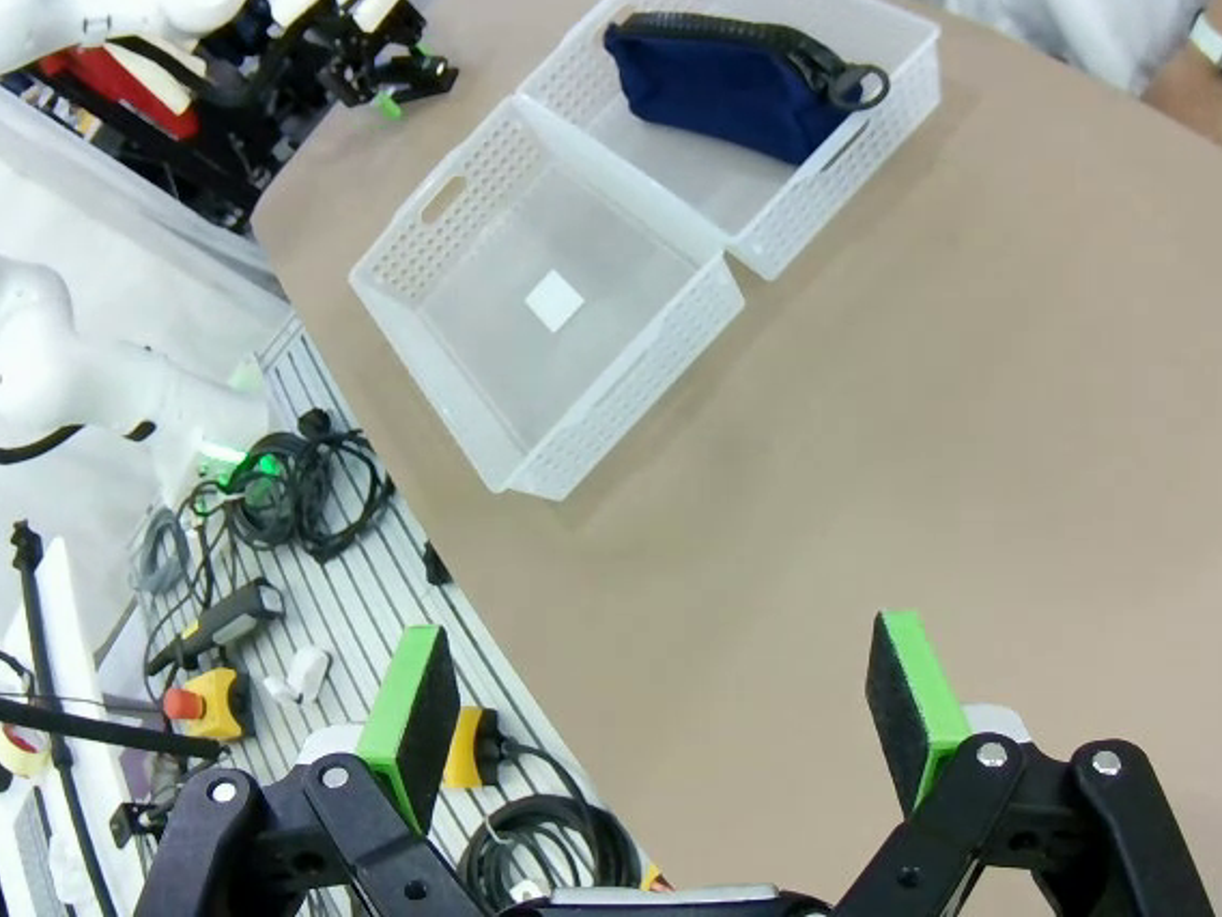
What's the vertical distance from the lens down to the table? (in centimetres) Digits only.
45.0
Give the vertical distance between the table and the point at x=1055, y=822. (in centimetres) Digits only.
33.7
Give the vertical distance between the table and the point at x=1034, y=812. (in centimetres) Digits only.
33.9
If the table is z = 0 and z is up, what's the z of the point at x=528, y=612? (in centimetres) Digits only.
0.0
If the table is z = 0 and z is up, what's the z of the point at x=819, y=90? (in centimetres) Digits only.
7.2
